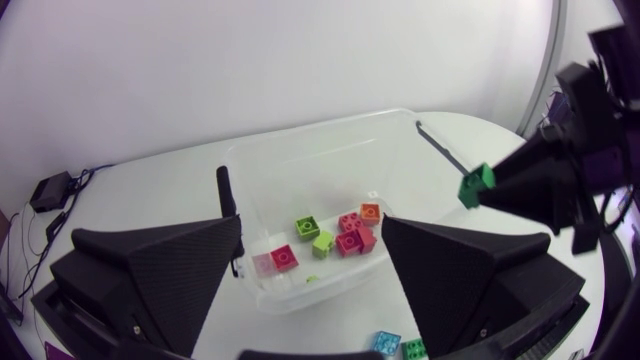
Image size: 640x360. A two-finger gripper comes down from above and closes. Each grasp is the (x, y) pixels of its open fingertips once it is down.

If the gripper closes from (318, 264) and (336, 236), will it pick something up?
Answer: No

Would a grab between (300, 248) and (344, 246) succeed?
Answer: Yes

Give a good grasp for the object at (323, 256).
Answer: [[311, 242], [336, 254]]

